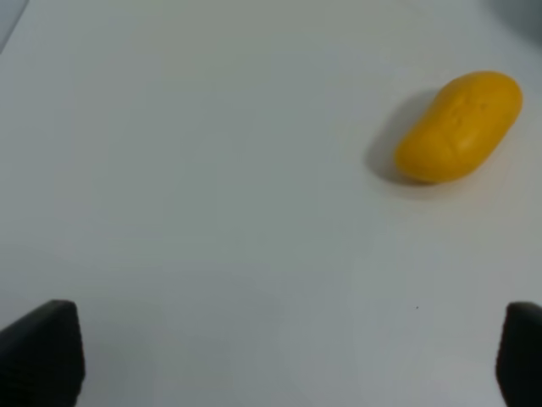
Input: I'm wondering how far the surface at <452, 275> is from the surface at <297, 341>.
A. 3 in
B. 5 in
Output: B
Input: the surface at <452, 275> further from lens than the surface at <76, 27>
A. Yes
B. No
Output: B
Input: The surface at <189, 83> — depth?
A. 19 in
B. 4 in
C. 40 in
D. 9 in
Output: A
Input: Camera-to-surface at <401, 259> range?
A. 16 in
B. 32 in
Output: A
